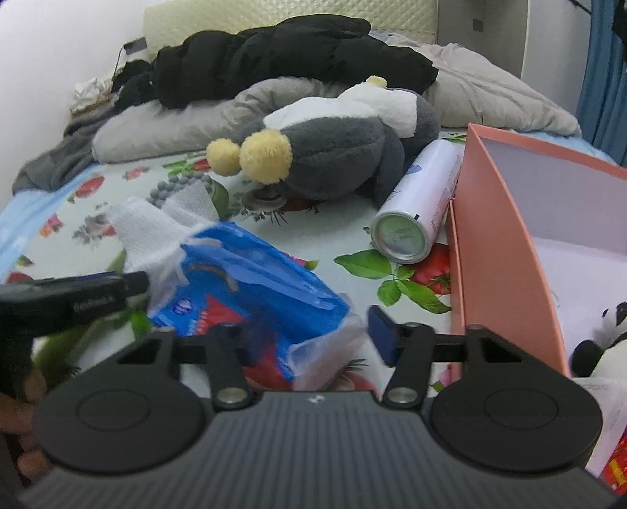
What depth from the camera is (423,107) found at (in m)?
0.342

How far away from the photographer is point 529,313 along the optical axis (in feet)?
0.301

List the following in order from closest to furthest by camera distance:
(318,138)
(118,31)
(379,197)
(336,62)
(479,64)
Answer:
1. (318,138)
2. (379,197)
3. (336,62)
4. (479,64)
5. (118,31)

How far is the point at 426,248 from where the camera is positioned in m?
0.239

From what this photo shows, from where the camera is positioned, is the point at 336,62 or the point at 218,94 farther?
the point at 218,94

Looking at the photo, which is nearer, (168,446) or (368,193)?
(168,446)

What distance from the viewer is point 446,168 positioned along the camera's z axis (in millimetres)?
298

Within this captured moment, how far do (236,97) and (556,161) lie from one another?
0.503 meters

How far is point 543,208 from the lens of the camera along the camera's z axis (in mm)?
245

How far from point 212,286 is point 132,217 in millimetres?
122

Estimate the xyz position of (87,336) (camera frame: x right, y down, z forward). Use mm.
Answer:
(-215, 88, 196)

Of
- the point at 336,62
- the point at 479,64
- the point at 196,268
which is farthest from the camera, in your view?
the point at 479,64

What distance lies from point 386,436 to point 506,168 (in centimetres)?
27.6

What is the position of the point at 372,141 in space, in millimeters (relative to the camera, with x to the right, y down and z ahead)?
(53, -101, 274)

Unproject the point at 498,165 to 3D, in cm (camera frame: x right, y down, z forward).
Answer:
(17.2, -7.4, 23.4)

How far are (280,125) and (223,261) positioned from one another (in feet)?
0.566

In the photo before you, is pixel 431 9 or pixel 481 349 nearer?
pixel 481 349

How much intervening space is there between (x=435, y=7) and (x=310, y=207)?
188.3 cm

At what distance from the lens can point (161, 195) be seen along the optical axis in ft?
0.925

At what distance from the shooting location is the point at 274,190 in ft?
1.187

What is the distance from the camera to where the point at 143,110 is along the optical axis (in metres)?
0.538

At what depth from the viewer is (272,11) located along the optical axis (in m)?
1.270

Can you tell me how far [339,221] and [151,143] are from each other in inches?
15.91
